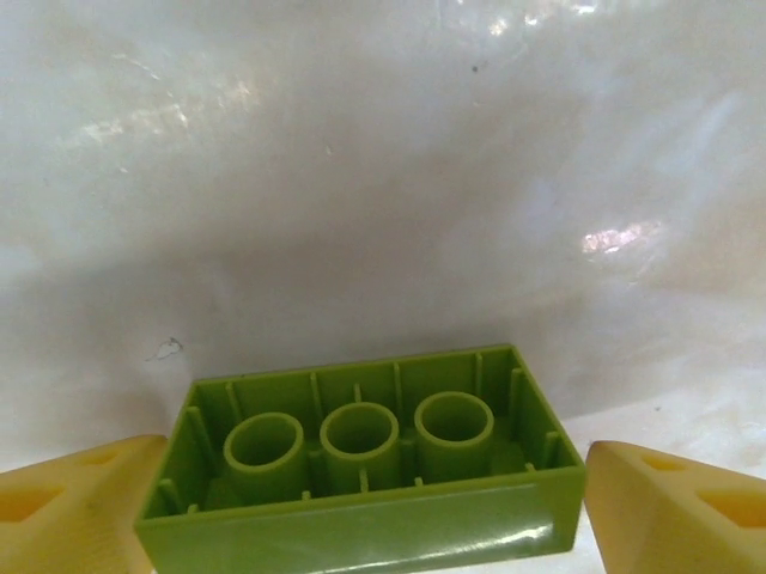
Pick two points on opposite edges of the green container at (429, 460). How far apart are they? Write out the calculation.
Actual size ≈ 6.5 cm
Edge pixels: (149, 493), (570, 445)
Size in pixels = sqrt((570 - 149)^2 + (493 - 445)^2) = 424 px
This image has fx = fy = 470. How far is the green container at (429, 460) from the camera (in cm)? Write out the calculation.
Depth = focal length * actual size / size in pixels = 470 * 6.5 / 424 = 7.2 cm
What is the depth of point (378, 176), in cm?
7.6
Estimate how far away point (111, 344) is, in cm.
8.6
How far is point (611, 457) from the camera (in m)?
0.084
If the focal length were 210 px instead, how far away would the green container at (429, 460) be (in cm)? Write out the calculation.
Depth = focal length * actual size / size in pixels = 210 * 6.5 / 424 = 3.2 cm
